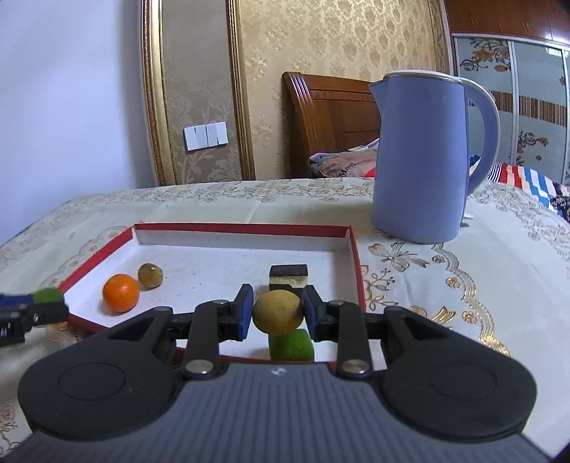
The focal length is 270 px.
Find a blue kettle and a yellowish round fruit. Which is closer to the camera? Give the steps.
Blue kettle: pixel (424, 183), depth ~ 30.4 cm
Yellowish round fruit: pixel (278, 311), depth ~ 12.3 cm
Comparison: 12.3 < 30.4
Answer: yellowish round fruit
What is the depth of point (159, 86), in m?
0.786
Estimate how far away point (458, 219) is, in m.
0.321
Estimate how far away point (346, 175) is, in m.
0.989
